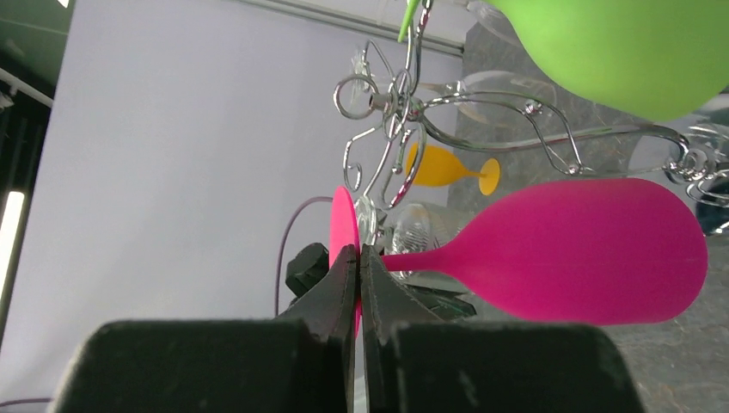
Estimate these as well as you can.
From the camera, how far is pixel (199, 144)? (in cm) A rough figure will do. 88 cm
From the camera, how far is pixel (707, 379)? (in cm) A rough figure will do. 33 cm
From the camera, how far is pixel (36, 299)? (in cm) A rough figure will do. 79 cm
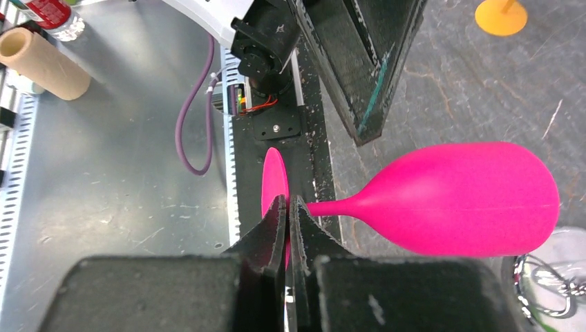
From the camera, how far is pixel (187, 75)? (in cm) A rough figure will do. 51 cm
From the camera, how far is pixel (51, 261)? (in cm) A rough figure will do. 43 cm
From the camera, how far is pixel (405, 53)? (in cm) A rough figure will do. 14 cm
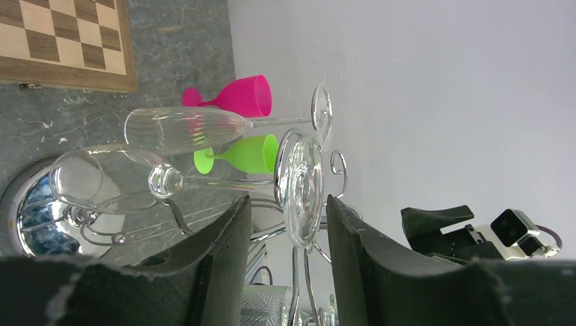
From the camera, how far is pixel (452, 124)? (in cm) A rough figure will do. 73 cm
From the camera, how far is pixel (356, 245)? (in cm) A rough figure will do. 8 cm
From the camera, how far is pixel (141, 221)? (in cm) A rough figure will do. 49 cm
